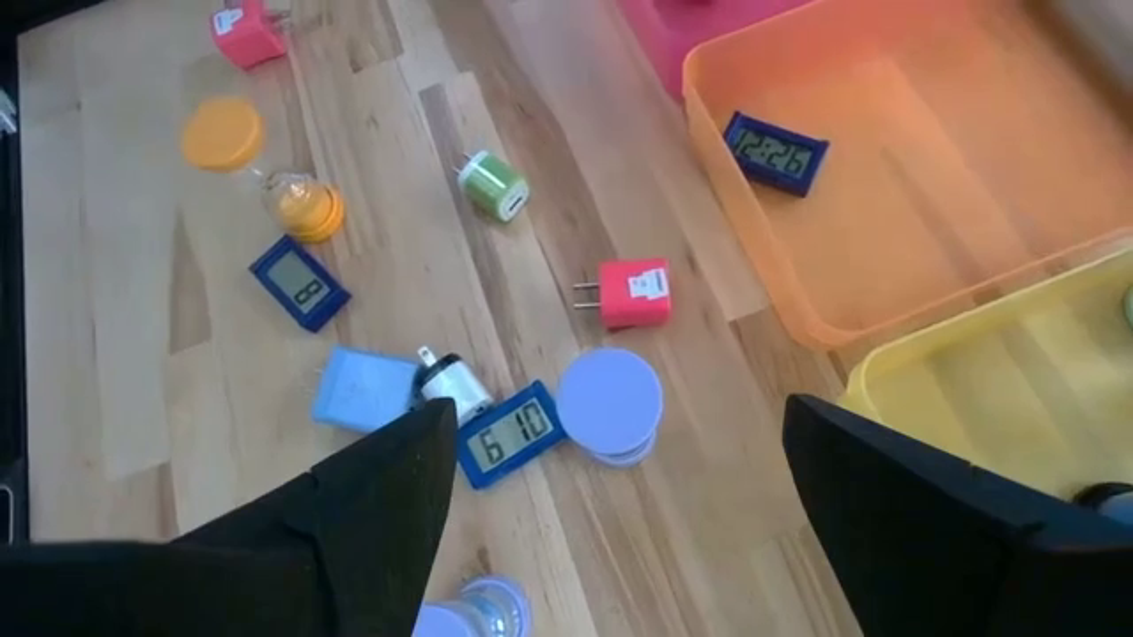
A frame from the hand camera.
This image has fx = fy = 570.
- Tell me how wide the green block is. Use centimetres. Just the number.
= 4.3
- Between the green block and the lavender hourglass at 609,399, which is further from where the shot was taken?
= green block
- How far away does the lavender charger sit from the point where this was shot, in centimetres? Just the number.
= 32.6
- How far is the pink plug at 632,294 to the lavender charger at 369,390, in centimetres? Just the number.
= 15.9
